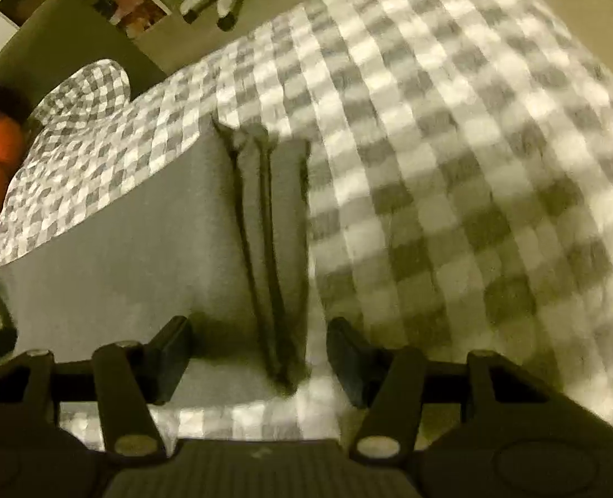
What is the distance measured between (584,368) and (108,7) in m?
1.995

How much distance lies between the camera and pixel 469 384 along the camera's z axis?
0.082 meters

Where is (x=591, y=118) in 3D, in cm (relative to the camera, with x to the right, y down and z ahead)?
(13.4, -5.7, 15.1)

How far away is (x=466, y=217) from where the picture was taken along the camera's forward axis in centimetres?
16.2

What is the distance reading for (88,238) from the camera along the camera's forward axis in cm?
24.1

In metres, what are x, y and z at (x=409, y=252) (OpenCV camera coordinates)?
(0.043, 0.002, 0.169)

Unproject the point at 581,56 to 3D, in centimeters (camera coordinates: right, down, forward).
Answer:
(15.5, -10.1, 17.2)

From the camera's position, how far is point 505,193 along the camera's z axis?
0.516ft

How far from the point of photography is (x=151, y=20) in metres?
1.586

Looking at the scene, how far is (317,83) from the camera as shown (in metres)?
0.241

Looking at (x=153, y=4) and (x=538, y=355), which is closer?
(x=538, y=355)

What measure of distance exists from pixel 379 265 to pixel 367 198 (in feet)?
0.113

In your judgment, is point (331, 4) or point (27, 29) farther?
point (27, 29)

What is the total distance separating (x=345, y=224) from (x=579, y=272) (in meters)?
0.106

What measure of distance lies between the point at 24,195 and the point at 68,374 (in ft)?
1.707

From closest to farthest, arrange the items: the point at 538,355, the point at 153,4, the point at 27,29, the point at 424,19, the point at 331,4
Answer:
1. the point at 538,355
2. the point at 424,19
3. the point at 331,4
4. the point at 27,29
5. the point at 153,4

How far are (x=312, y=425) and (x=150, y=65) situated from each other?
0.758 meters

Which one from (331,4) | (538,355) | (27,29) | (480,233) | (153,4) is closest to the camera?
(538,355)

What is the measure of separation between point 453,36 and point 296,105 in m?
0.105

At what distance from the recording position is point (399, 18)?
0.229 meters

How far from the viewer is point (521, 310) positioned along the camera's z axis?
137mm

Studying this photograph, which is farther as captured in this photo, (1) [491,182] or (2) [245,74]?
(2) [245,74]

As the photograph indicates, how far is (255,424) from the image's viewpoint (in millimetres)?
170
